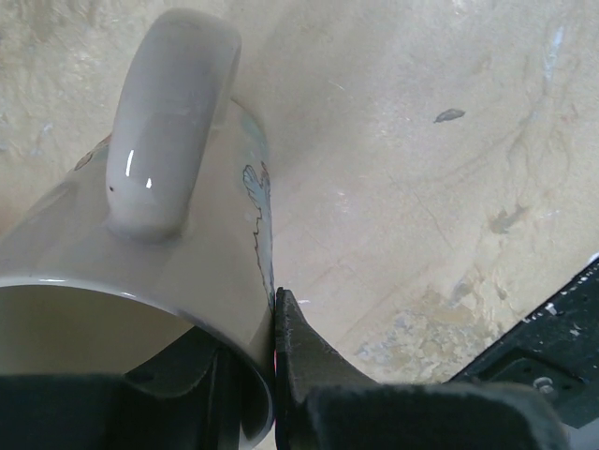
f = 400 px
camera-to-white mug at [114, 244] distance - 0.081m.
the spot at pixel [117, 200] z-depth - 0.079m.
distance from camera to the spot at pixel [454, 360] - 0.311m.
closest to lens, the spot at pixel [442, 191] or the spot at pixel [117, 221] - The spot at pixel [117, 221].
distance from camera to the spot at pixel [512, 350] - 0.298m.
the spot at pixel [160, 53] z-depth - 0.074m.
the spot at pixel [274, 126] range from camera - 0.208m.
